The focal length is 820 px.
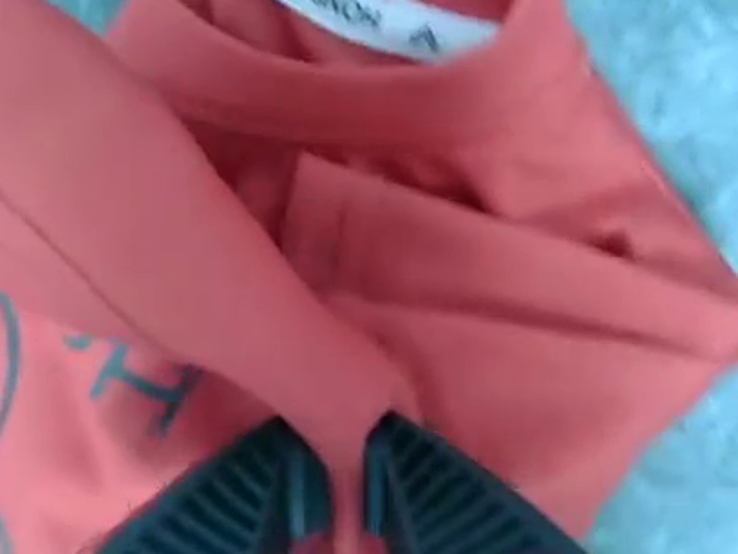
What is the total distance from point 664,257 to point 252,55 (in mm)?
76

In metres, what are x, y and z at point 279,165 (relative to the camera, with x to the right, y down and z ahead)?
(-0.015, -0.019, 0.137)

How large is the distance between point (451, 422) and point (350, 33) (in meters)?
0.07

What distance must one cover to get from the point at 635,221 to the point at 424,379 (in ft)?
0.15

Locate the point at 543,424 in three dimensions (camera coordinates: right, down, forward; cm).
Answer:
(3.1, 2.6, 14.4)

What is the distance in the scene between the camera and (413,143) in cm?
13.4

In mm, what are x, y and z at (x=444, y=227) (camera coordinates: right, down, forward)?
(13, -8, 137)

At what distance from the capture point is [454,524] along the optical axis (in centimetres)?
10.1

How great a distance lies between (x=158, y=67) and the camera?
0.421 feet

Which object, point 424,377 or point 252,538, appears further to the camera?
point 424,377

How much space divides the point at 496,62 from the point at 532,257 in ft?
0.11

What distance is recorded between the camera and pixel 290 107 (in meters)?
0.13

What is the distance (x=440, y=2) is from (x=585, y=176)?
1.45 inches

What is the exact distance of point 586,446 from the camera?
14.5cm

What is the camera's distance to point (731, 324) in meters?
0.14

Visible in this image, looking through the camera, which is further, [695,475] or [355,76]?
[695,475]

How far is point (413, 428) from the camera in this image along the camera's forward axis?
0.12 m

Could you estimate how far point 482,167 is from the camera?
0.444ft

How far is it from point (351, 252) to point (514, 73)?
0.04 metres

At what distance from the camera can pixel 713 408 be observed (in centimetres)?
17.1
